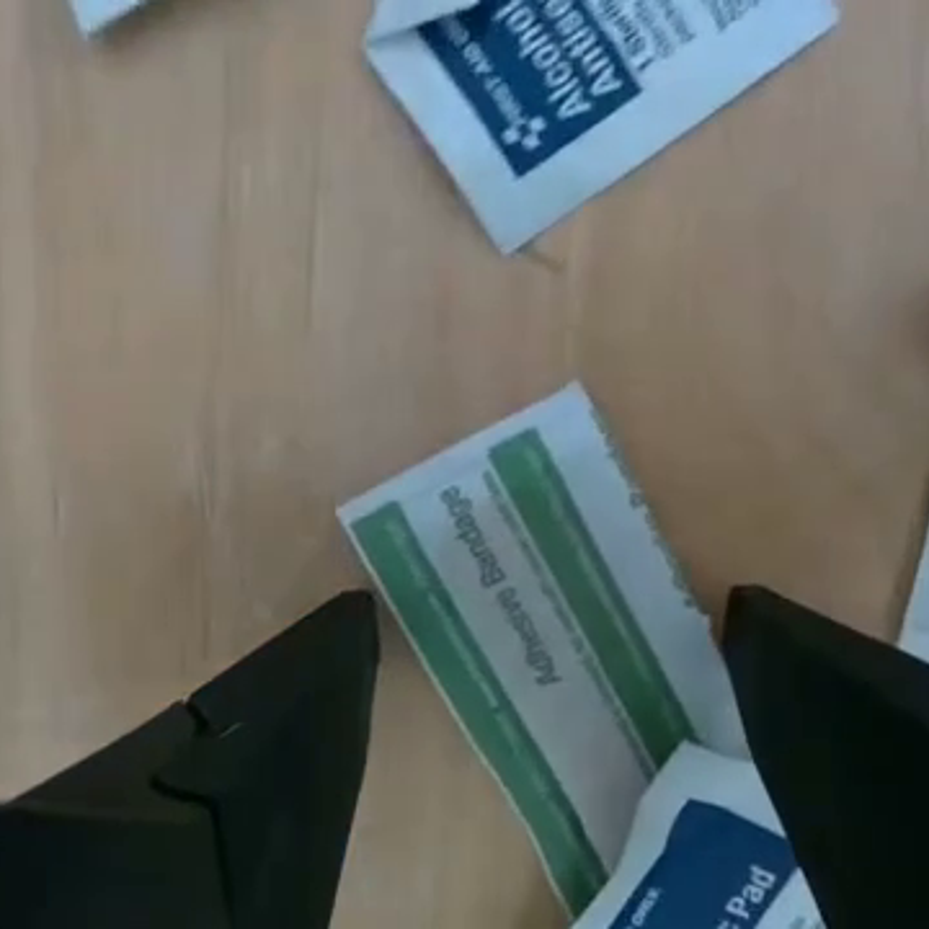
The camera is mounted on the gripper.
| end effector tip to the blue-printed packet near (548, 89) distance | 64 mm |
